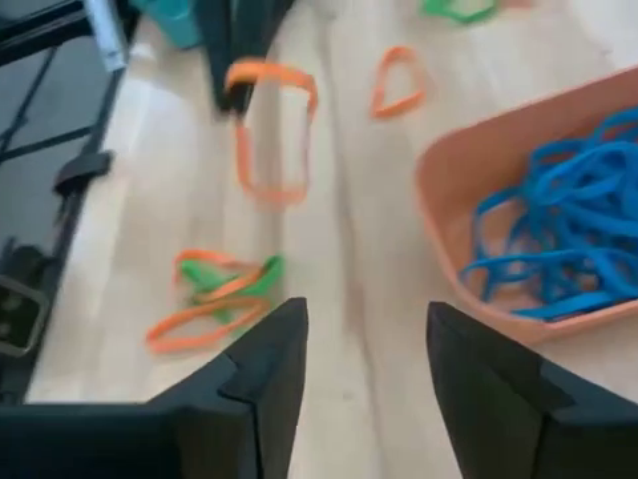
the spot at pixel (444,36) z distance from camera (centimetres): 34.5
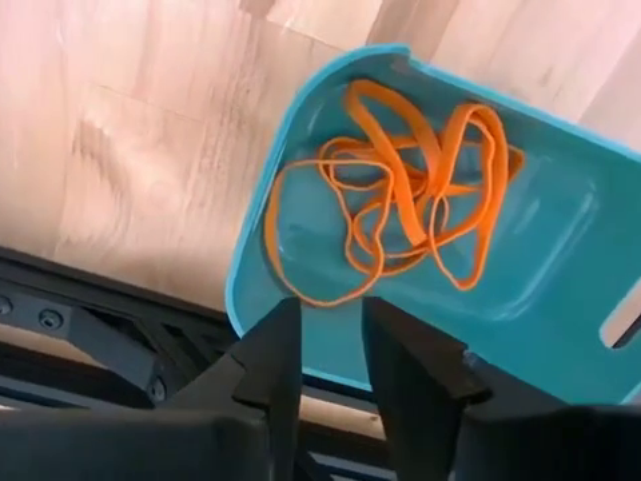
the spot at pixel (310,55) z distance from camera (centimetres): 16.1
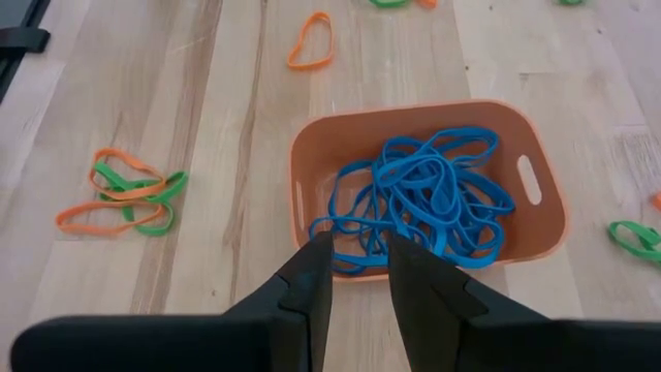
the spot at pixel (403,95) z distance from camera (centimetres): 29.1
